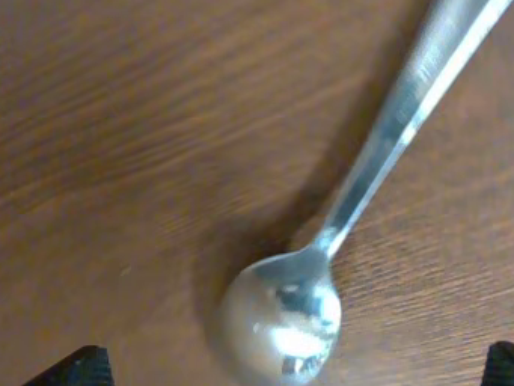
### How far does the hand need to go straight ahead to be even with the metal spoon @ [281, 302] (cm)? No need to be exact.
The approach-axis offset between the TCP and the metal spoon @ [281, 302] is 5cm.

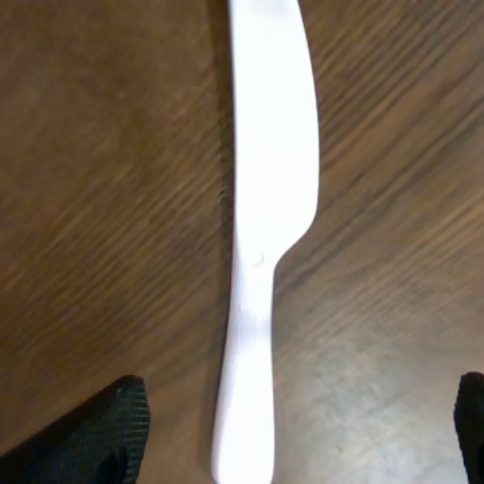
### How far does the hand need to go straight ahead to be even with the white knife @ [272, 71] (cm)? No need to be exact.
The approach-axis offset between the TCP and the white knife @ [272, 71] is 4cm.

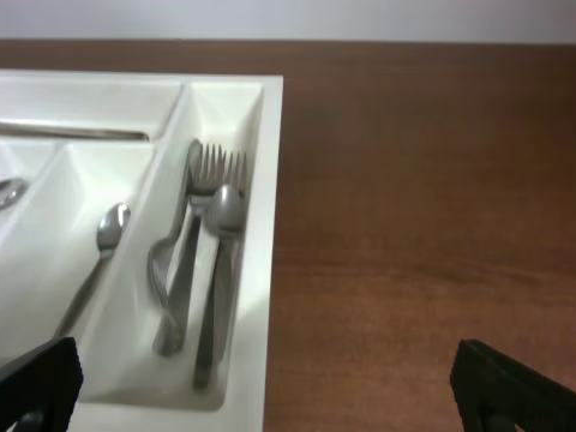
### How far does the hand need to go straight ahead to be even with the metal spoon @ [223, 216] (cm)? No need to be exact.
The approach-axis offset between the TCP and the metal spoon @ [223, 216] is 20cm.

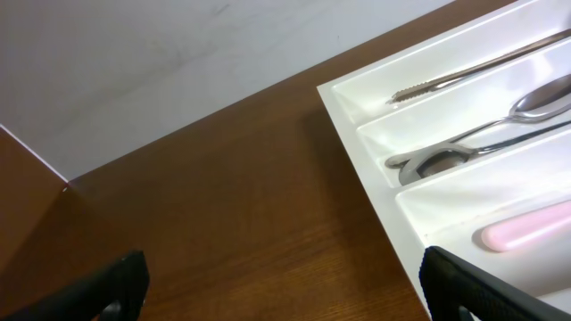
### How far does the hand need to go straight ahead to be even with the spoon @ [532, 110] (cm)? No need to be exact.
The approach-axis offset between the TCP and the spoon @ [532, 110] is 20cm.

